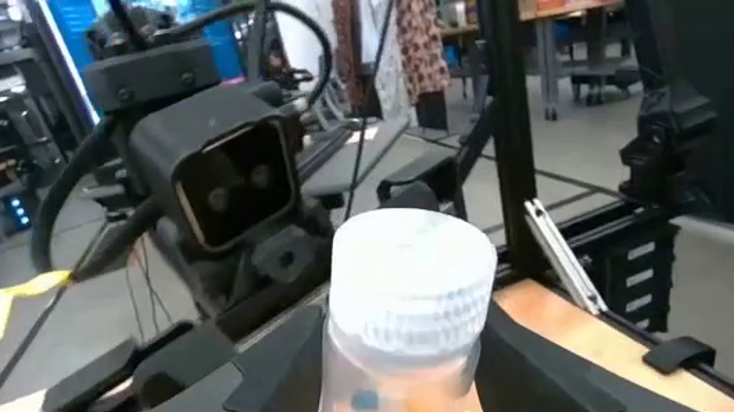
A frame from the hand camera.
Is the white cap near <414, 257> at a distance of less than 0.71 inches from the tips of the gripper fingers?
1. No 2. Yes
1.
